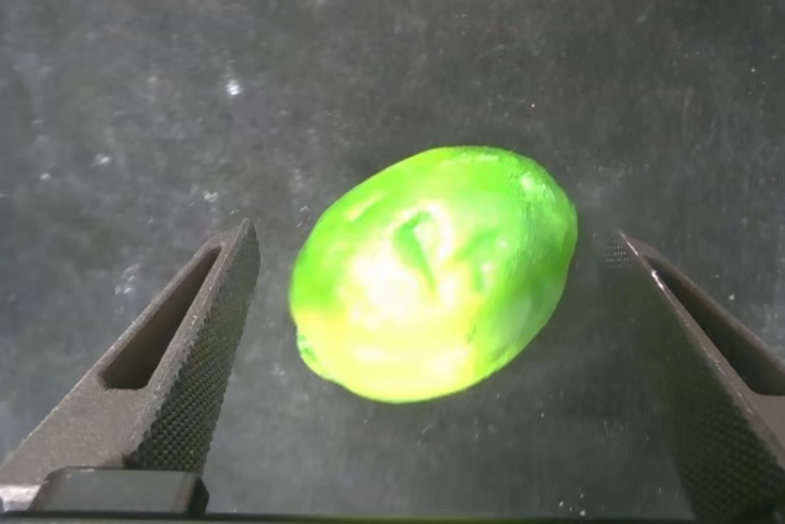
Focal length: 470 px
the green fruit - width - 2 inches
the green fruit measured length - 3 inches
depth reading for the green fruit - 4 inches
